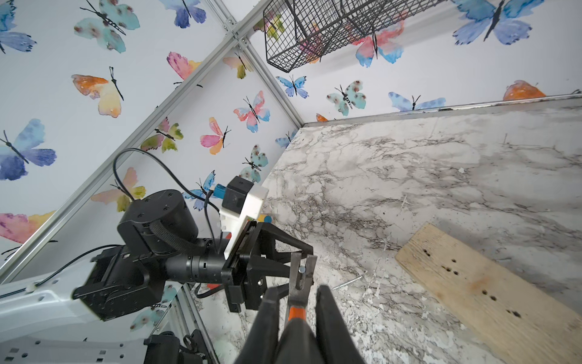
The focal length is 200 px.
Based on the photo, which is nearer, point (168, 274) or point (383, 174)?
point (168, 274)

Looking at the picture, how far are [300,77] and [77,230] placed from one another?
779 mm

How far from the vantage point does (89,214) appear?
55.1cm

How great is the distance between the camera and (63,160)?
512mm

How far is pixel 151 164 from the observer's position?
2.047 ft

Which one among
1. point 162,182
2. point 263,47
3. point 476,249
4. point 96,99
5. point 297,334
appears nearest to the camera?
point 297,334

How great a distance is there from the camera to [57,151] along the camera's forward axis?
50.4 cm

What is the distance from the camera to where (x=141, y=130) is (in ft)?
1.861

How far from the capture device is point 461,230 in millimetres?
332

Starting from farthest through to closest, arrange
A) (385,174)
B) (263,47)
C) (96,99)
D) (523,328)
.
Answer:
(263,47) → (96,99) → (385,174) → (523,328)

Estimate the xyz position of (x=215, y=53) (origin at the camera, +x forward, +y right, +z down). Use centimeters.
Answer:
(65.0, -24.4, -37.9)

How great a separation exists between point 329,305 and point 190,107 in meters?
0.739

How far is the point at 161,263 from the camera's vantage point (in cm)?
25.8

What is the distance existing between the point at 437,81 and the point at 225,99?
63.5cm

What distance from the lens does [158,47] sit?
59.2 centimetres

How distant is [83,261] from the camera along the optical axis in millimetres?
259

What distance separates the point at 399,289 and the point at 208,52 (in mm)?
794

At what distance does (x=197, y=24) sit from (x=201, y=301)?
0.797 meters

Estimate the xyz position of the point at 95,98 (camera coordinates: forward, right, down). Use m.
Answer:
(0.530, -0.515, -0.201)

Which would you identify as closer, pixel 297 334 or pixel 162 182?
pixel 297 334

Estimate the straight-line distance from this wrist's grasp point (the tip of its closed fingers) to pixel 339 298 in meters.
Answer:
0.341

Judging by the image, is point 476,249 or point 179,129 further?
point 179,129

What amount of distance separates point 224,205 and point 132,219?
94mm

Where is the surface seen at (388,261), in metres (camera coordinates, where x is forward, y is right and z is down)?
(0.371, 0.175, 0.138)

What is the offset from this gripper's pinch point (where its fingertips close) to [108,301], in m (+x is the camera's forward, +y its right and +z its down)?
(0.134, -0.209, 0.076)

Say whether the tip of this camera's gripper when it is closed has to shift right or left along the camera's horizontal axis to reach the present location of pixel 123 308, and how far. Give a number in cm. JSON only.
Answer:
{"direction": "left", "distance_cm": 19.9}

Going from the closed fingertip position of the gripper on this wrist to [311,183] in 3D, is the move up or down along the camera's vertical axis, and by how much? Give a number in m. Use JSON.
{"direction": "up", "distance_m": 0.041}
